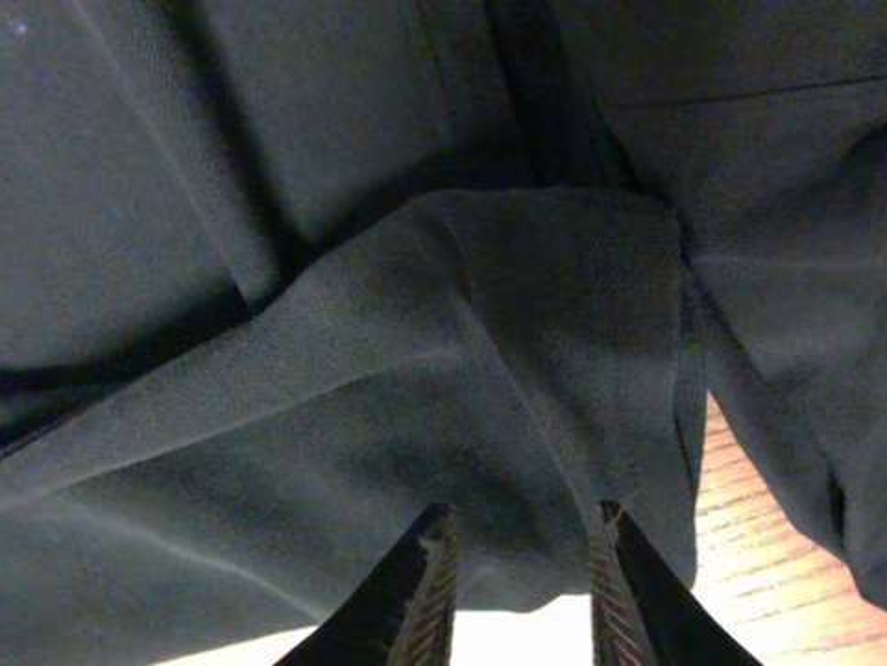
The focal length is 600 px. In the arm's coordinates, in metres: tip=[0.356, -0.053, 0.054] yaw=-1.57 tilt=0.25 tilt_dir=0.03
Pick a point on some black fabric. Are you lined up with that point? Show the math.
Black fabric: at (401, 278)
Where the gripper would land: (526, 442)
Error right in the image ~ -0.026 m
Error up in the image ~ 0.039 m
Image right, in the arm's axes = (cos(yaw), sin(yaw)) = (cos(-1.57), sin(-1.57)) = (0.001, -1.000)
Image up, in the arm's axes = (-sin(yaw), cos(yaw)) = (1.000, 0.001)
Move = error right * image right + error up * image up = -0.026 * (0.001, -1.000) + 0.039 * (1.000, 0.001) = (0.039, 0.026) m
New position = tip + move = (0.356, -0.053) + (0.039, 0.026) = (0.395, -0.027) m
Length of the move = sqrt(0.039**2 + 0.026**2) = 0.047 m
Lined up (within 0.02 m)? 0.047 >= 0.02, so no
